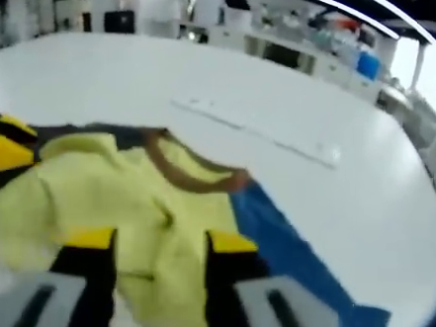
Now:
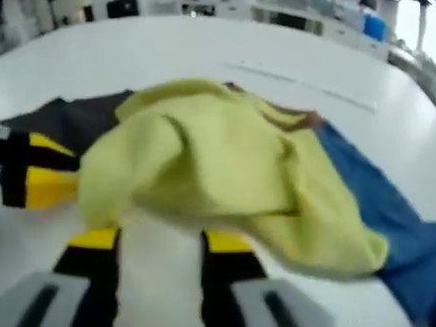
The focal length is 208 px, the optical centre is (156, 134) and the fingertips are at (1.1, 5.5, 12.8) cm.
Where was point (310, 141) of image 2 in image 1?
[220, 206]
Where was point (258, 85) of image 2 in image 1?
[199, 132]
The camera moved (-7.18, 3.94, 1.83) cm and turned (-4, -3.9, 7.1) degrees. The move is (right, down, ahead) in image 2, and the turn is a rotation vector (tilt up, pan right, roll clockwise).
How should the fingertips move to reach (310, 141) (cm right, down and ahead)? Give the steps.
Same point in image 1: (220, 206)
Lens distortion: too large to triangulate
Estimated depth ≈ 16.5 cm
Right of the camera ≈ 15.4 cm
Down from the camera ≈ 0.7 cm
From the fingertips = (right, down, depth) - fingertips = (15.4, 0.7, 16.5) - (1.1, 5.5, 12.8) = (14.3, -4.8, 3.7) cm
Between the fingers? no
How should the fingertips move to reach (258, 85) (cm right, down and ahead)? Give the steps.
Same point in image 1: (199, 132)
Lens distortion: too large to triangulate
Estimated depth ≈ 27.7 cm
Right of the camera ≈ 15.2 cm
Down from the camera ≈ -7.3 cm
From the fingertips = (right, down, depth) - fingertips = (15.2, -7.3, 27.7) - (1.1, 5.5, 12.8) = (14.1, -12.8, 14.9) cm
Between the fingers? no
